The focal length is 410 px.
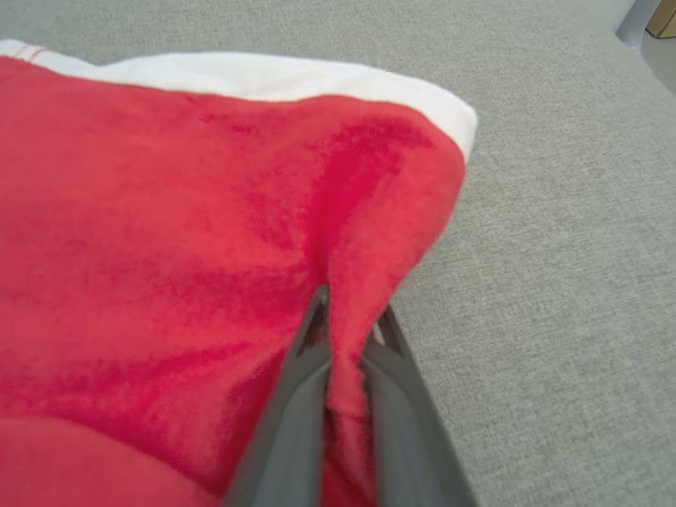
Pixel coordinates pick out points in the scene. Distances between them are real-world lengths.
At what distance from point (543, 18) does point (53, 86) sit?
0.258 meters

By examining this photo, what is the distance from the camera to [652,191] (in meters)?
0.174

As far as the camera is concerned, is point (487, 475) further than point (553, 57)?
No

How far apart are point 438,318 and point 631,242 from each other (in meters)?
0.089

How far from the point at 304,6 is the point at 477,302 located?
181 millimetres

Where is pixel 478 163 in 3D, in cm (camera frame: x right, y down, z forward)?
(5.8, -3.7, 17.1)

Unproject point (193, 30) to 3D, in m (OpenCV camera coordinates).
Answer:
(-0.072, -0.111, 0.200)

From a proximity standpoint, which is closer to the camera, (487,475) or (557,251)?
(487,475)

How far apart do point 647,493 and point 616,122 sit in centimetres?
15.8

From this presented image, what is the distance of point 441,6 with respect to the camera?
0.761 ft

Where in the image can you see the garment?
(94,280)

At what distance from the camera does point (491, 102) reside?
0.627 ft

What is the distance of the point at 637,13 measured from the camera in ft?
2.291

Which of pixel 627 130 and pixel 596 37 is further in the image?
pixel 596 37

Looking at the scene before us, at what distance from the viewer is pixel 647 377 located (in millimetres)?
134

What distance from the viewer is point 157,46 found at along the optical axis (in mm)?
191

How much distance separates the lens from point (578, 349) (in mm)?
137

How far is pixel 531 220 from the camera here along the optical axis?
0.525 feet
